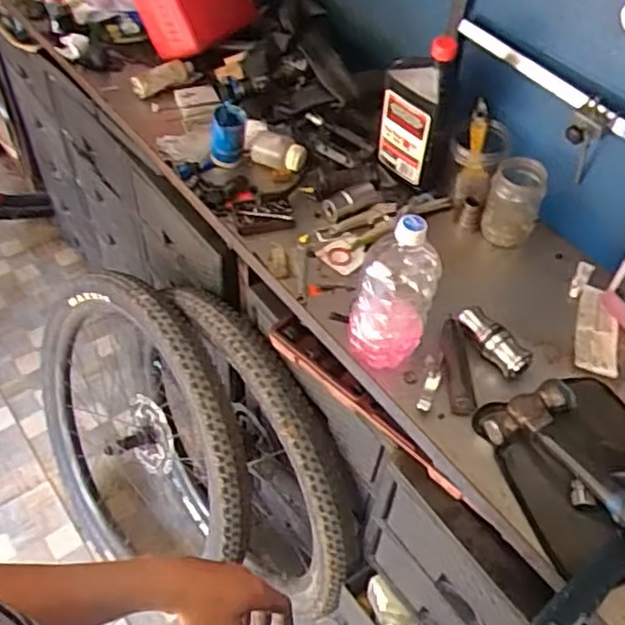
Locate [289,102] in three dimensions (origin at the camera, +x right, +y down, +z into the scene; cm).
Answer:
(-4.0, -36.2, 114.0)

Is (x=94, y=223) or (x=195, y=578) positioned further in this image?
(x=94, y=223)

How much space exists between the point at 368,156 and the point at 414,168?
0.088 meters

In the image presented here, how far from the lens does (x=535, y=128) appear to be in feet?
3.011

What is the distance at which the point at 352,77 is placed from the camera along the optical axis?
3.517 feet

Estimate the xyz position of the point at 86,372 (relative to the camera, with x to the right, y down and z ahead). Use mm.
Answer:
(-559, 150, 1638)

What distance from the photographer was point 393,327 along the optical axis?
2.528 ft

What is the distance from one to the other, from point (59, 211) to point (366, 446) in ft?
4.562

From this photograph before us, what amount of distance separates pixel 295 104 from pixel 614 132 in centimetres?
53.7

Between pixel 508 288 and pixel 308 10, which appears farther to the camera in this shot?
pixel 308 10

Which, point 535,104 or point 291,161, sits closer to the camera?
point 535,104

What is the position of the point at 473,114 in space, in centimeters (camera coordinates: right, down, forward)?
(23.4, -28.8, 96.5)

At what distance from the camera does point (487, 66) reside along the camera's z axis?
0.931 m

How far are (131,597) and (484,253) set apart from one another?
681 millimetres

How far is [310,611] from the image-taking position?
117.9 cm

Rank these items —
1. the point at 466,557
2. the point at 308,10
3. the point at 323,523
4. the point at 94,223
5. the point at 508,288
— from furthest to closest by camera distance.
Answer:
the point at 94,223 > the point at 308,10 > the point at 323,523 > the point at 508,288 > the point at 466,557

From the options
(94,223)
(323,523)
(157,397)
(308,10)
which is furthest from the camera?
(94,223)

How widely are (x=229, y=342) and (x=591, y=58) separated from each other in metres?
0.648

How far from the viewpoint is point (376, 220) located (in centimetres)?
98.5

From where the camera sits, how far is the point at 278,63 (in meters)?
1.109

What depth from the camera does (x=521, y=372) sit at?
32.72 inches

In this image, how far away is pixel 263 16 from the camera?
1214 mm

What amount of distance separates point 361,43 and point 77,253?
1.202 meters
